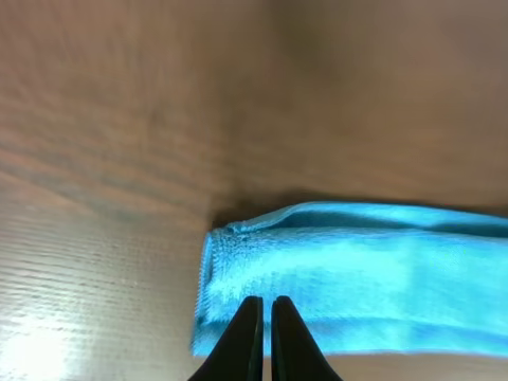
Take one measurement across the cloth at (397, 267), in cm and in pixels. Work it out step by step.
Real size ≈ 12.5 cm
Endpoints: (396, 351), (398, 205)
Apparent size = sqrt((398 - 396)^2 + (351 - 205)^2) = 146 px
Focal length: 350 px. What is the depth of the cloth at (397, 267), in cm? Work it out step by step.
Distance = focal length * real size / apparent size = 350 * 12.5 / 146 = 30.0 cm
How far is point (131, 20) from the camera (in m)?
0.235
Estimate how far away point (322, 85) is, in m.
0.278
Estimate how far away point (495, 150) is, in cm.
33.5
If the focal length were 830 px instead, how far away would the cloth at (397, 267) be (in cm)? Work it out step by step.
Distance = focal length * real size / apparent size = 830 * 12.5 / 146 = 71.1 cm
